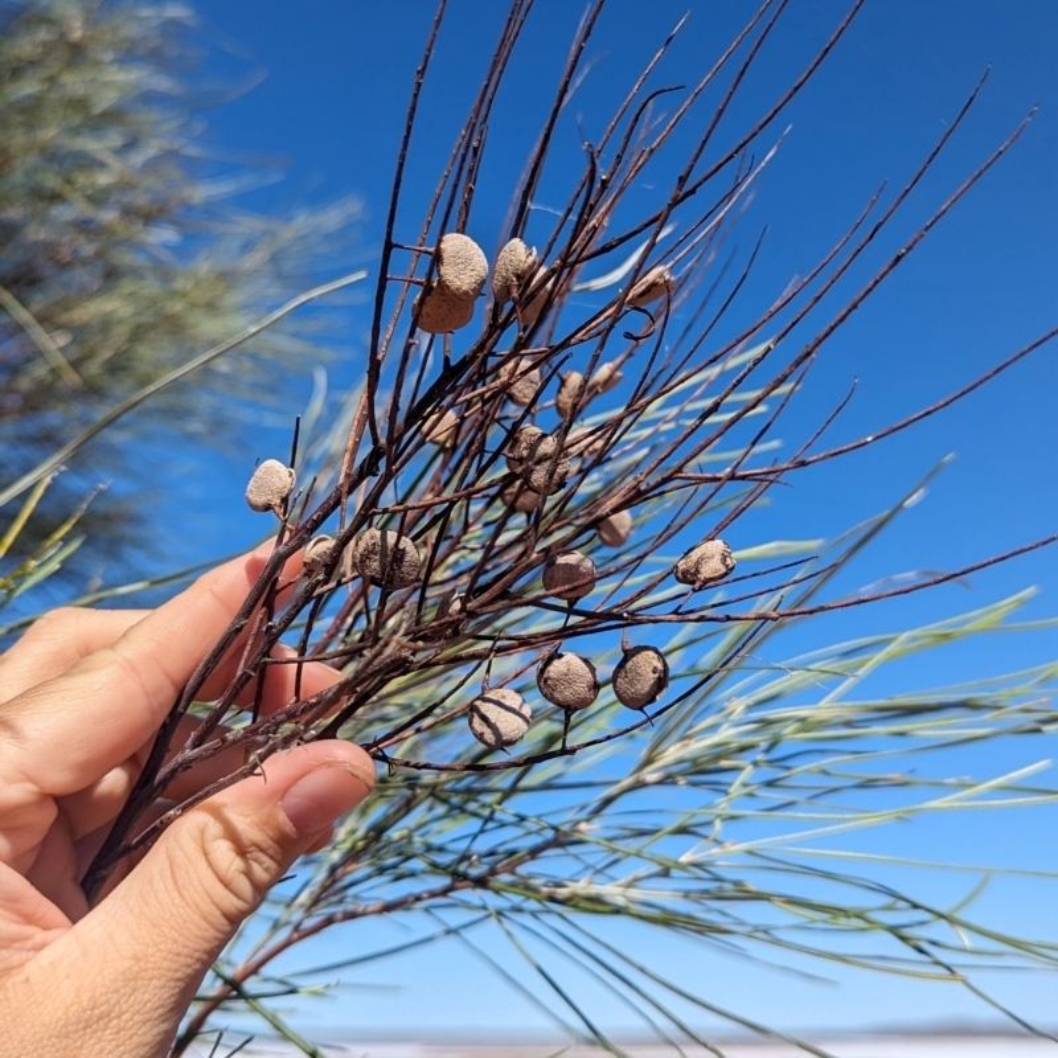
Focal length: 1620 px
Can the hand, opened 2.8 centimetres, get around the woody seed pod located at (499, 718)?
yes
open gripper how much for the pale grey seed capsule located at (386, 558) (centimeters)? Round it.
1 centimetre
